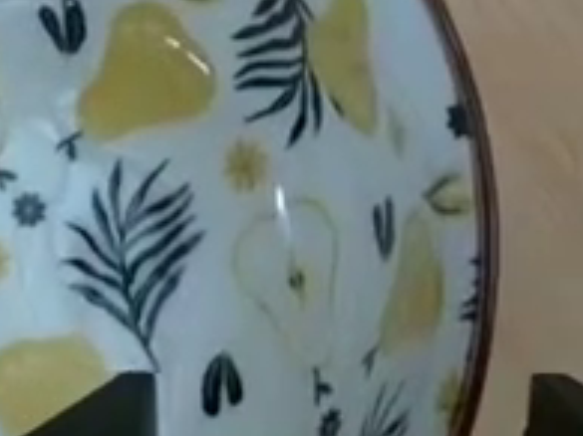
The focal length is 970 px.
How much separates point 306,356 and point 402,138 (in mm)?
40

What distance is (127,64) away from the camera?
5.86 inches

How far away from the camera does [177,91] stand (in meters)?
0.148

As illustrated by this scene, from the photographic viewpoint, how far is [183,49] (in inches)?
5.72

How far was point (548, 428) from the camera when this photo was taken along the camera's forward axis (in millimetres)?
99

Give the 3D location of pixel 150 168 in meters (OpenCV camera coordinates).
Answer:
(-0.022, -0.008, 0.151)

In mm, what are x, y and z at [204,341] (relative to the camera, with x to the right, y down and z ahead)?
(-13, 19, 147)

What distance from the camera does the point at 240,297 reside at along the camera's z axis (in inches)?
5.75

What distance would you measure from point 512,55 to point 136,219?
6.4 centimetres

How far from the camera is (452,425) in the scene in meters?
0.095

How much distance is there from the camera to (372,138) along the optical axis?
0.400ft

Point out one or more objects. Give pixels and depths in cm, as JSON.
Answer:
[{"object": "pear-patterned white bowl", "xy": [10, 180], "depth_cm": 15.5}]

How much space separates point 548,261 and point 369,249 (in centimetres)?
3.5

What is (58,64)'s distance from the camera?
151 millimetres

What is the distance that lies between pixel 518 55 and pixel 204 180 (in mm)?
52
